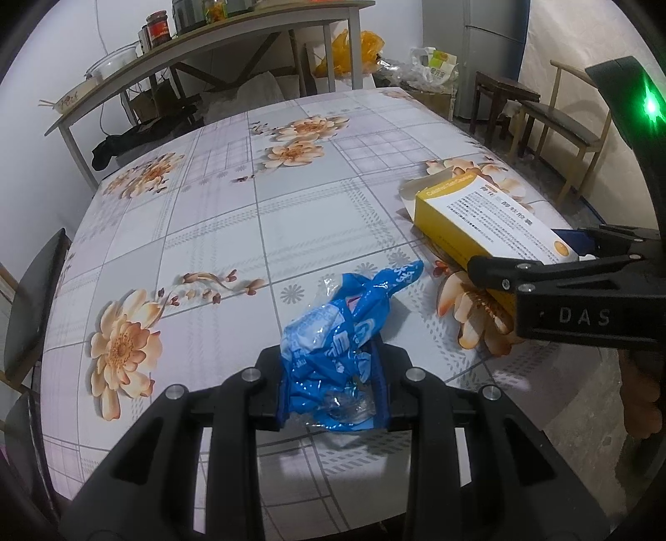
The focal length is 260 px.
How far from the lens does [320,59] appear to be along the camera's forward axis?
1313mm

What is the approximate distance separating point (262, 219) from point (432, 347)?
16.2cm

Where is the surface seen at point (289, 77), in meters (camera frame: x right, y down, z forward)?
(-0.223, -0.943, 1.020)

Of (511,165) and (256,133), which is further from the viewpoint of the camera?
(511,165)

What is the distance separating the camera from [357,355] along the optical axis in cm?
9.0

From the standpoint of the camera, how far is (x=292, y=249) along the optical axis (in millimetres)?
182

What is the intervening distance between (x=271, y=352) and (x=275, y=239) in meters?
0.12

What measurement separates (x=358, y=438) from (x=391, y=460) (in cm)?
2.0

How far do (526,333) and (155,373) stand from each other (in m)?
0.20

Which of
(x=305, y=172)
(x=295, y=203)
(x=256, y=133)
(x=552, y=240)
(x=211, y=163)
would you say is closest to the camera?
(x=552, y=240)

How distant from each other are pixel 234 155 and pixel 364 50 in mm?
1569

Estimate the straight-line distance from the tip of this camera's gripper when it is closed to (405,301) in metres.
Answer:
0.05

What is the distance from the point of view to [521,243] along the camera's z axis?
12.8 cm

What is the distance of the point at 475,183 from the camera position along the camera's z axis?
0.17 meters

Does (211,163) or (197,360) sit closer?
(197,360)

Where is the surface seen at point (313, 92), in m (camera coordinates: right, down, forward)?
(-0.123, -1.009, 1.248)

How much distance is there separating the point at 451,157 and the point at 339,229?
0.17 metres

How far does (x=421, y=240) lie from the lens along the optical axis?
17.7 centimetres

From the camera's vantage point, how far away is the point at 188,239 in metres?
0.20

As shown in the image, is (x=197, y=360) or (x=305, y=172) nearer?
(x=197, y=360)

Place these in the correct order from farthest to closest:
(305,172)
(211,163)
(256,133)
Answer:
(256,133)
(211,163)
(305,172)

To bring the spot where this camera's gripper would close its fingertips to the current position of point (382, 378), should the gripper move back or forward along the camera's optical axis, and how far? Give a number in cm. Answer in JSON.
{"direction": "back", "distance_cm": 5.5}

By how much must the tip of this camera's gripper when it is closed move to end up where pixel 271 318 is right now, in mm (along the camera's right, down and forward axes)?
(-38, -3, 18)

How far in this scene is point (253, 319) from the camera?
149mm

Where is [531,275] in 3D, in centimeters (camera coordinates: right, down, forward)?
(8.2, 0.4, 8.3)

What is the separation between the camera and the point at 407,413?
0.204 ft

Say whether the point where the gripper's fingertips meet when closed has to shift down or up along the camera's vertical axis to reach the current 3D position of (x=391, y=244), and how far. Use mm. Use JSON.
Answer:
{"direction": "up", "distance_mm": 49}
